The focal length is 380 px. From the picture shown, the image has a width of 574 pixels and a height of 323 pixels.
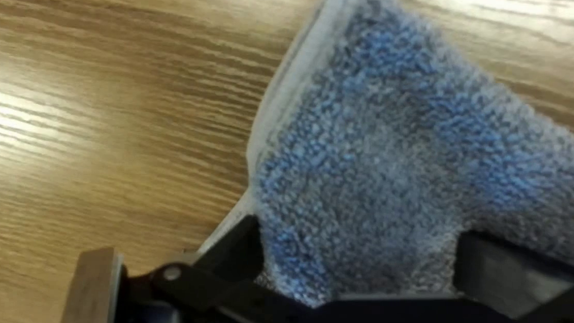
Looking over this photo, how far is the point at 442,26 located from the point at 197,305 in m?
0.119

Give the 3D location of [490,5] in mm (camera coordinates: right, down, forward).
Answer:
(69, -53, 129)

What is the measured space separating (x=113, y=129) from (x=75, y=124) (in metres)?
0.018

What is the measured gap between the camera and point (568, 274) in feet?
0.333

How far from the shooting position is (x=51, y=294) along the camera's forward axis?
18.4cm

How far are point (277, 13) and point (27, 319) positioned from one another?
0.623 feet

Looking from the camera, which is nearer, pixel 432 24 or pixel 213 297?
pixel 213 297

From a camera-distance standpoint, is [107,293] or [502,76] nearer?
[107,293]

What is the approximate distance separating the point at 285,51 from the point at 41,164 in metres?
0.122

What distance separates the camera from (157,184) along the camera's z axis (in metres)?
0.164

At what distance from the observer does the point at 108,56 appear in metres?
0.157

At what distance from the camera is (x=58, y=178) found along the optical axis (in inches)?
6.76

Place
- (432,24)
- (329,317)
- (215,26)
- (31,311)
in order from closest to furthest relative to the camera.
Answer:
(329,317) → (432,24) → (215,26) → (31,311)

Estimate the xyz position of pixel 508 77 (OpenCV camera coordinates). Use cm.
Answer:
(7.8, -2.9, 13.3)

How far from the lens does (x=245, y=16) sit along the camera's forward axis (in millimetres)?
144

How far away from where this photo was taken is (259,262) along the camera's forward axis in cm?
13.4

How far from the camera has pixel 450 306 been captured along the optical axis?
9.4 centimetres
